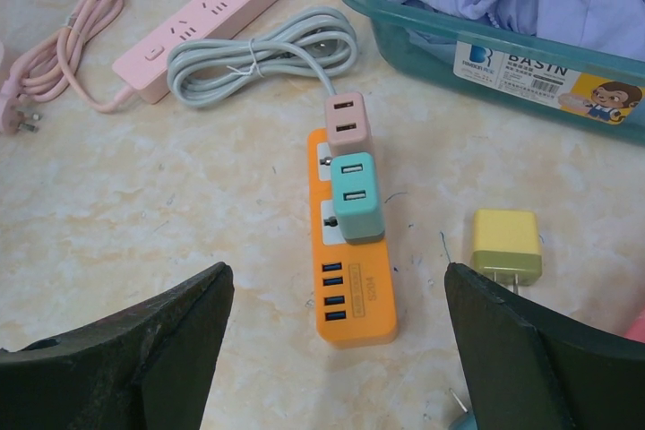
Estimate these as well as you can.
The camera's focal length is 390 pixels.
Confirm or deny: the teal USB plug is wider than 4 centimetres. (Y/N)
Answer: N
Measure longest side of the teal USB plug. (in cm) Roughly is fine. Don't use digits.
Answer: six centimetres
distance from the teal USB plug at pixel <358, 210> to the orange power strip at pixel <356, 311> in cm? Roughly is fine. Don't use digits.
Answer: six centimetres
